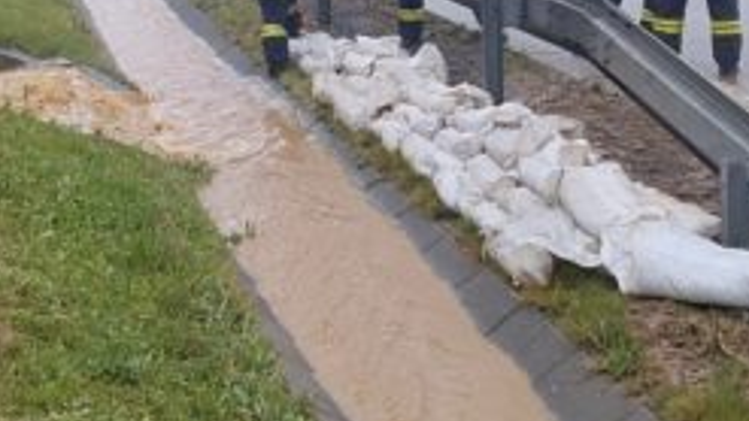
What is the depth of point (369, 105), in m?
8.695
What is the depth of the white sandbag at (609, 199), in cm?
585.9
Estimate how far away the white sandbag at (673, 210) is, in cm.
570.7
